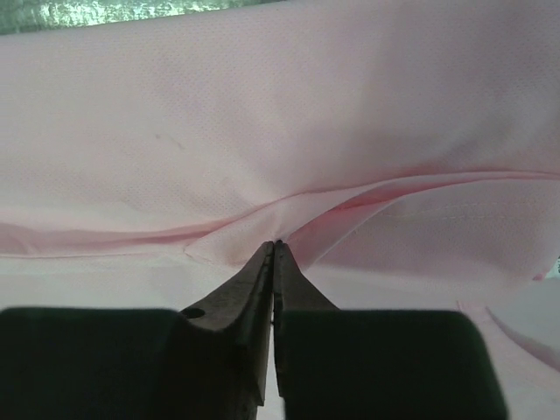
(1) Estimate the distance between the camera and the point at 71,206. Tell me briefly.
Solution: Somewhere near 16.5 cm.
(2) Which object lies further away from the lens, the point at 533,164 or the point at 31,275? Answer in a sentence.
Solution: The point at 31,275 is further away.
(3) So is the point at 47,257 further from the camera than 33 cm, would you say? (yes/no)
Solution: no
